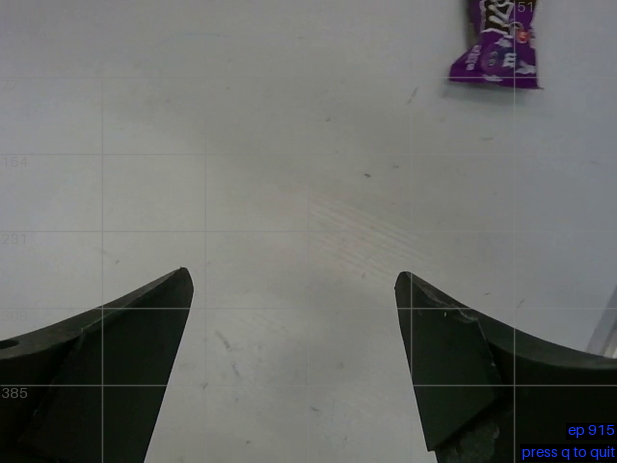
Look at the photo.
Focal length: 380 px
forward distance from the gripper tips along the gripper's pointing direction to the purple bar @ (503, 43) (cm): 18
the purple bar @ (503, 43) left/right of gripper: right
